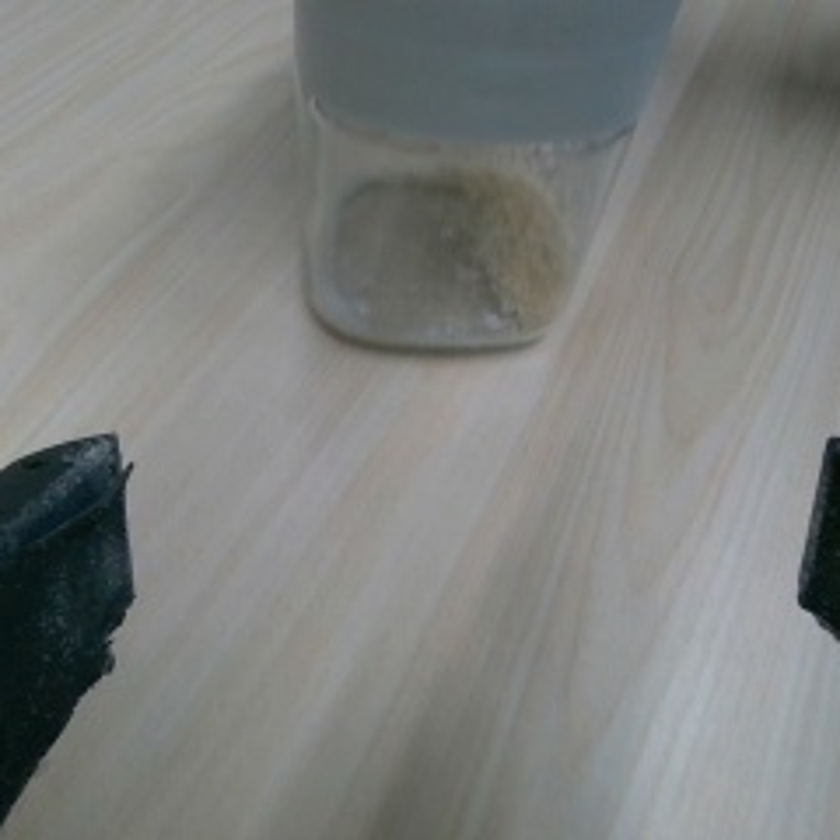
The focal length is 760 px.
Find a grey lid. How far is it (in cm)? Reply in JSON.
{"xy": [432, 68], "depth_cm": 13.4}
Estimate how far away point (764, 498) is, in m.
0.186
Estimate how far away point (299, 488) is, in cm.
17.7
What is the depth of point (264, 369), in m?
0.196
